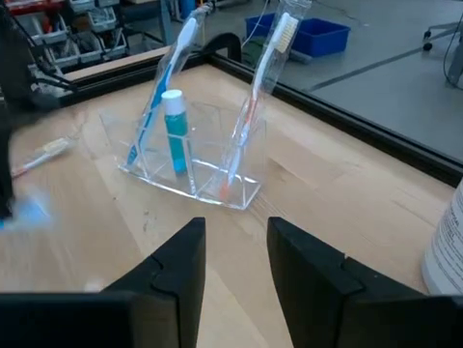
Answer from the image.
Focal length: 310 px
shift to point the jaws at the white cap at pixel <171, 96> - 48 mm left, then 19 mm up
forward distance from fingertips along the tool axis to the white cap at pixel <171, 96> - 236 mm
